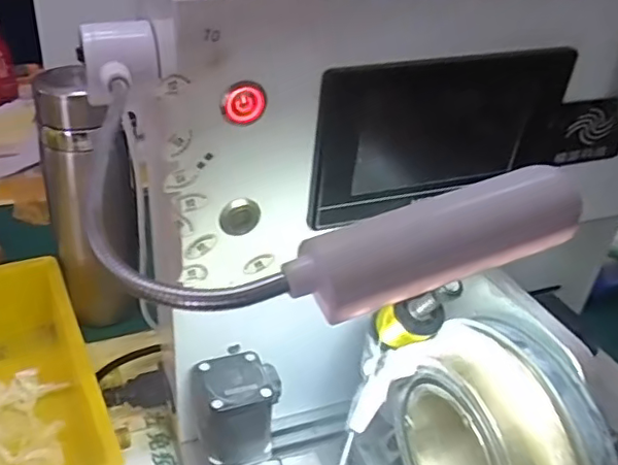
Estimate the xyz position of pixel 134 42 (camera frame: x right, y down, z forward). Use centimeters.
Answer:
(-7.9, -8.6, 26.4)

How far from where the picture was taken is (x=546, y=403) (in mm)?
265

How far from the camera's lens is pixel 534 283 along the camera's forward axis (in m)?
0.511

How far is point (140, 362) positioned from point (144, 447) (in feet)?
0.284

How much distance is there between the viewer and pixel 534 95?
1.051 feet

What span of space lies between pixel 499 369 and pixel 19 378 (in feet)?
1.196

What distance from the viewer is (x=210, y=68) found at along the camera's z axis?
24.7 centimetres

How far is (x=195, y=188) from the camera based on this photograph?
10.96 inches

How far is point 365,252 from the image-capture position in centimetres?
16.5

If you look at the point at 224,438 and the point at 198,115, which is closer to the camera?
the point at 198,115

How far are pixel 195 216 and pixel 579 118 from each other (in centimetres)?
21.7

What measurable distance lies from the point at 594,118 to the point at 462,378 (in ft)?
0.556

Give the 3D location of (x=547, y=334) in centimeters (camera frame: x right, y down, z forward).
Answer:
(10.7, 4.6, 28.9)

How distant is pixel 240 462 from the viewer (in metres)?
0.387

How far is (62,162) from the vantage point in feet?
1.533

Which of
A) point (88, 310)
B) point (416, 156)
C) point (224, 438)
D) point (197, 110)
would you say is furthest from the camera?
point (88, 310)

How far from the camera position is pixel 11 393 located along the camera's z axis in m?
0.451

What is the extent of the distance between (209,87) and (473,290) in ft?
0.570

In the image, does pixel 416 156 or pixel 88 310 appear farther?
pixel 88 310

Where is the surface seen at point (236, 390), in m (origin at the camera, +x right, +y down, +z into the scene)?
(-0.045, 0.096, 0.366)

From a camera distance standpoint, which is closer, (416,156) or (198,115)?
(198,115)

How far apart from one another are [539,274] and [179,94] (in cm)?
36.2

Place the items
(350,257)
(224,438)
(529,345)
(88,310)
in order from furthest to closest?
(88,310)
(224,438)
(529,345)
(350,257)
